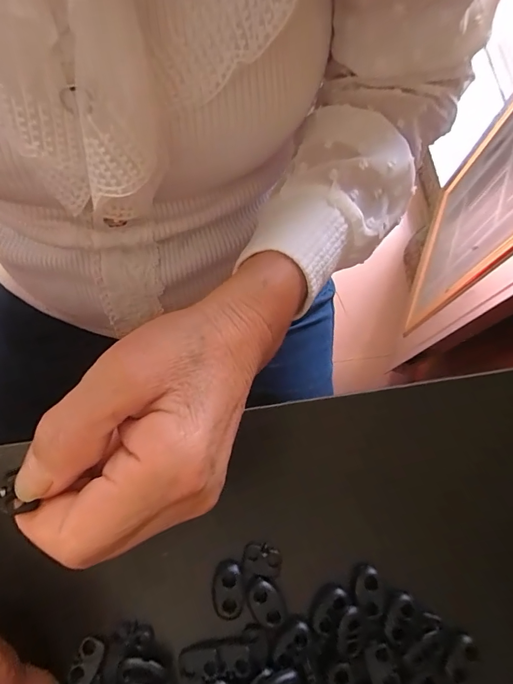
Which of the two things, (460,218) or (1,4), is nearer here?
(1,4)

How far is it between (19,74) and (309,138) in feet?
0.505

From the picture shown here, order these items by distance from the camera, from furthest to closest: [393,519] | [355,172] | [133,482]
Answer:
[393,519] > [355,172] > [133,482]

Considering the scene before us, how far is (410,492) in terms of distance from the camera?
1.837 feet

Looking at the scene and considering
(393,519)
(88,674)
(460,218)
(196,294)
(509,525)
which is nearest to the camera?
(88,674)

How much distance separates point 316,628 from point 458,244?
742 millimetres

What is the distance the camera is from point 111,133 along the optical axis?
0.172 metres

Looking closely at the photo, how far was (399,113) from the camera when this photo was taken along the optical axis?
0.229 m

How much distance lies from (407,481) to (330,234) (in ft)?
1.563

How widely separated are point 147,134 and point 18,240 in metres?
0.172

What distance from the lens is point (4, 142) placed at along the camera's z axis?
0.653 ft

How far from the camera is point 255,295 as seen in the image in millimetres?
183

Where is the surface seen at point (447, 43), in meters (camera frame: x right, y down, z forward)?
(0.105, -0.163, 0.216)

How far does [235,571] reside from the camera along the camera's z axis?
18.5cm

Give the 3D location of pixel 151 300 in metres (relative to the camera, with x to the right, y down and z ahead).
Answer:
(-0.084, -0.034, 0.318)

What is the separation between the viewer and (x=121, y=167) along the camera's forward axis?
18.1 cm

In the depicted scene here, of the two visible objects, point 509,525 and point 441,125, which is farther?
point 509,525

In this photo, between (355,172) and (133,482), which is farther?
(355,172)

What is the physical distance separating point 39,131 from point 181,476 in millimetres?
162

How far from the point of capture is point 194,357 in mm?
153

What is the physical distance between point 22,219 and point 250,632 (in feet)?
0.934

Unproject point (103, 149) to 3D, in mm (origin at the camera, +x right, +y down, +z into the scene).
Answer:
(-67, -85, 174)

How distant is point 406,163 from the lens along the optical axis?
0.225m
